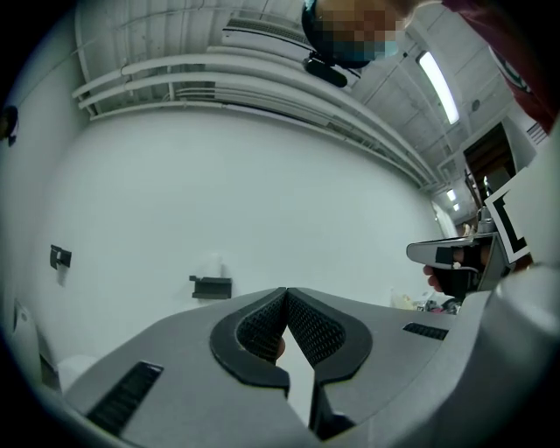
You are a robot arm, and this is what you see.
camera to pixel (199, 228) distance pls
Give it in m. 0.587 metres
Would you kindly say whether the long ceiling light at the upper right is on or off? The long ceiling light is switched on.
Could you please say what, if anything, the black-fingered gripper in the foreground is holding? It does not appear to be holding any object.
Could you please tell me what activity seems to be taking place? Handling or setting up gripper devices
